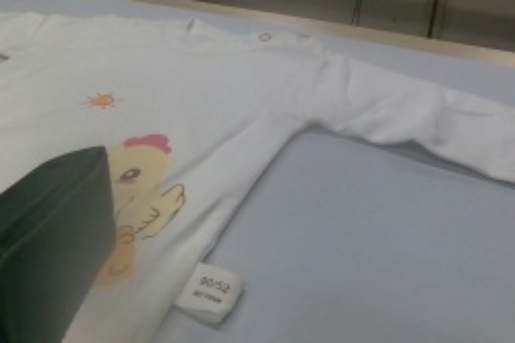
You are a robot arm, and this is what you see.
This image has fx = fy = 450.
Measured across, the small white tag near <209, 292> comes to 2.2 centimeters.
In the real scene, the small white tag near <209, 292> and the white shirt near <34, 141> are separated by 16.9 centimeters, point to point.
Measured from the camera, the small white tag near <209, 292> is 18.3 centimeters away.
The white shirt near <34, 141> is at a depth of 27.9 centimeters.
